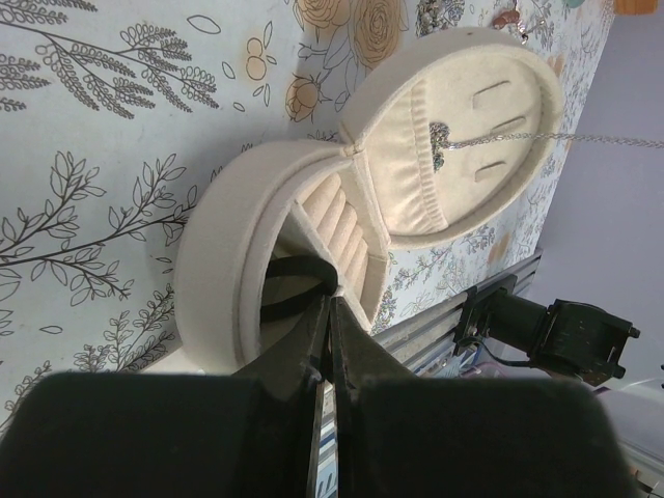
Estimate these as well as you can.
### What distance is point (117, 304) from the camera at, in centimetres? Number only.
12.8

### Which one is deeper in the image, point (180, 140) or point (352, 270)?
point (352, 270)

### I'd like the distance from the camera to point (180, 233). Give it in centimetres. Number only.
13.8

